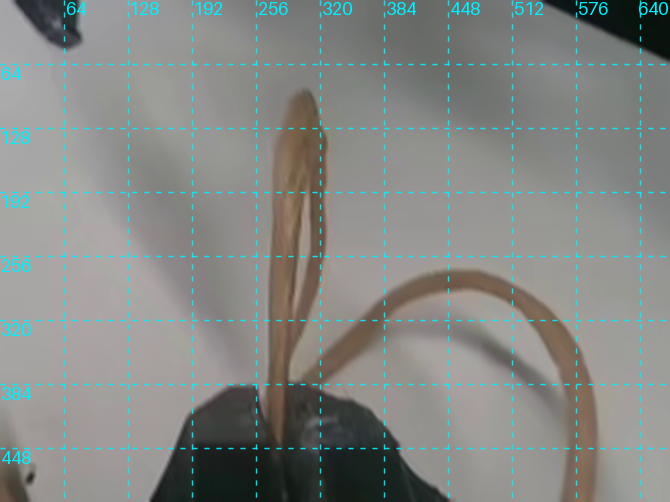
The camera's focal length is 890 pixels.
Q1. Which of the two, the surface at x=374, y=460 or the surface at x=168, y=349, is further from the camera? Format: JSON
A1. {"answer": "surface at x=168, y=349"}

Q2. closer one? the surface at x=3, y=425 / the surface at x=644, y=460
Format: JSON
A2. {"answer": "surface at x=644, y=460"}

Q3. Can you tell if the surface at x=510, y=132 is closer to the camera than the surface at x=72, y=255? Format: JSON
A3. {"answer": true}

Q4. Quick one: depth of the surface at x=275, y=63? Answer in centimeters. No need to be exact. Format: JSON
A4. {"answer_cm": 25}

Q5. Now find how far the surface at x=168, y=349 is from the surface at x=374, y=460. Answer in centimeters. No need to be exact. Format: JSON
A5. {"answer_cm": 12}

